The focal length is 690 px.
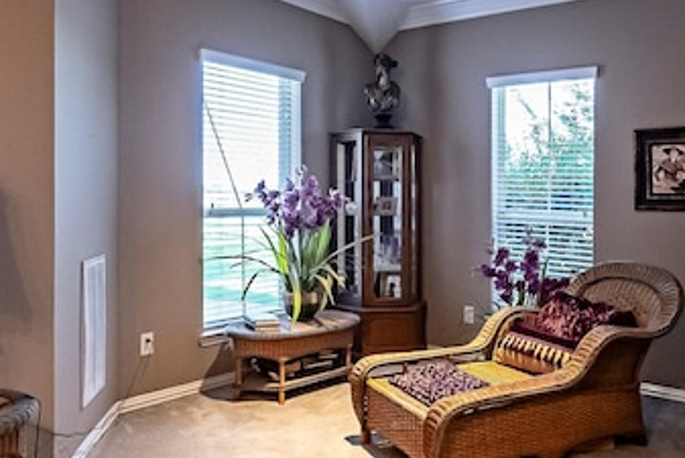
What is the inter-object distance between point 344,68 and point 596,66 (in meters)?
1.77

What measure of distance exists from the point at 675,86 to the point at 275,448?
3.15 m

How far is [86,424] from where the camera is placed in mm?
3217

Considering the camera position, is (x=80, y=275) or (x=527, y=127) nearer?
(x=80, y=275)

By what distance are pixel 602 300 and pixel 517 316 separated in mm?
468

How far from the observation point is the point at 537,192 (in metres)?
4.81

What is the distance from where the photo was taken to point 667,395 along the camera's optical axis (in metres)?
4.29

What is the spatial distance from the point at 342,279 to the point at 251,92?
4.49 feet

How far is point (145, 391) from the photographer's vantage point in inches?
156

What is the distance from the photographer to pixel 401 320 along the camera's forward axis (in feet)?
15.9

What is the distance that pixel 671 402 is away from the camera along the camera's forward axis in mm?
4208

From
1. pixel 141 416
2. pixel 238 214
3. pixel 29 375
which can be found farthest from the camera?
pixel 238 214

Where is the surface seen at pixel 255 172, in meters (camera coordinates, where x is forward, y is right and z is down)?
(4.54, -0.57, -0.37)

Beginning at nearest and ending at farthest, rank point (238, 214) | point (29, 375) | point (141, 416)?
point (29, 375), point (141, 416), point (238, 214)

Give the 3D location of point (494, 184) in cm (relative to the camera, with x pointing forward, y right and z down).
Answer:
(495, 109, -32)

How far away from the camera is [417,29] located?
17.4 feet

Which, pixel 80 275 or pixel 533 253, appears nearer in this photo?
pixel 80 275

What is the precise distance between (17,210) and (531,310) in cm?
266

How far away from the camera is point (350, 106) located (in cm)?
523

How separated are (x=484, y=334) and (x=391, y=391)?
874mm

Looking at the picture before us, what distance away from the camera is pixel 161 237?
4.00 m

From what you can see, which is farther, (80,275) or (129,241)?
(129,241)

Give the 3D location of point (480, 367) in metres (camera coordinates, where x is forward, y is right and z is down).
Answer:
(3.53, 0.71, 0.71)
